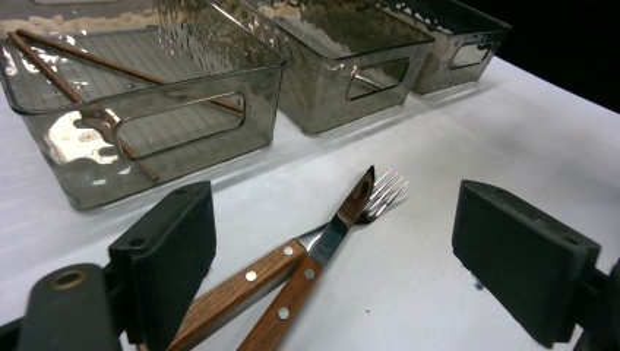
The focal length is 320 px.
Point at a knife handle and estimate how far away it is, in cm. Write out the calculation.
Location: (290, 299)
Edge pixels: (273, 302), (294, 318)
Span in pixels = √((294 − 273)² + (318 − 302)²) = 26 px
True span ≈ 1.4 cm
Depth = focal length × true span / span in pixels = 320 × 1.4 / 26 = 17.2 cm
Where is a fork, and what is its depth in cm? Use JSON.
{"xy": [218, 306], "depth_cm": 16.1}
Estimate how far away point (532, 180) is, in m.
0.310
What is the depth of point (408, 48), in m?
0.296
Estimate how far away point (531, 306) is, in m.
0.069
